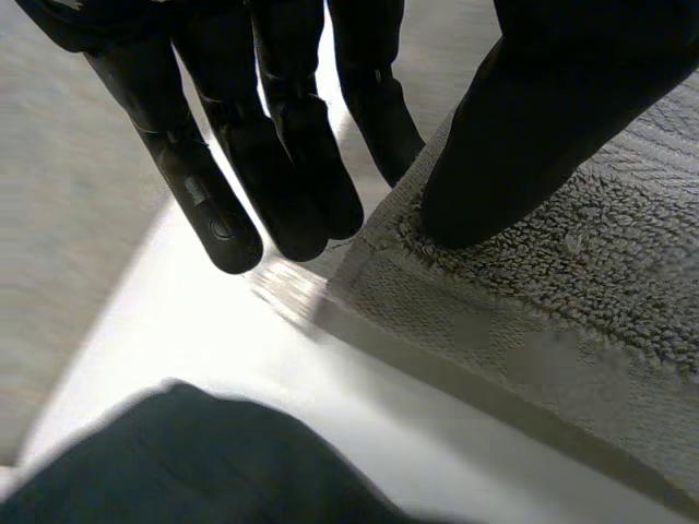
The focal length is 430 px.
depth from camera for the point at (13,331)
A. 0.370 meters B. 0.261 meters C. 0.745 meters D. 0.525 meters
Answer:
D.
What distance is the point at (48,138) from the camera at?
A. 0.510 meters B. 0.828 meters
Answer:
A.
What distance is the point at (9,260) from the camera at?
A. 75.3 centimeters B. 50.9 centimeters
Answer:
B.
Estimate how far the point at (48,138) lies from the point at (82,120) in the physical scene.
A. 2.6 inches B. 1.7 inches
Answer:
B.
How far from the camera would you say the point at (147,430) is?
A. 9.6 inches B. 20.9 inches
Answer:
A.
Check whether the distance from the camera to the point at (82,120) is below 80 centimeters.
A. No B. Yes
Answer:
B.
